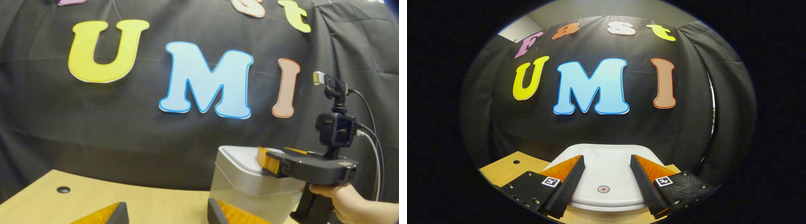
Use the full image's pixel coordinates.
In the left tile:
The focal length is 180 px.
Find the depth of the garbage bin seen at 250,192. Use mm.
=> 292 millimeters.
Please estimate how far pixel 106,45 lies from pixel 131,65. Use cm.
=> 15.4 centimeters.
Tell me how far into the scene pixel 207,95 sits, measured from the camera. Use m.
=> 0.708 meters.
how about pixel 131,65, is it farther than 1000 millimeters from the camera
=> No.
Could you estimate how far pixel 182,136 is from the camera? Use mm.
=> 707 millimeters.
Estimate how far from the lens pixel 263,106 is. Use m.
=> 0.736 meters.
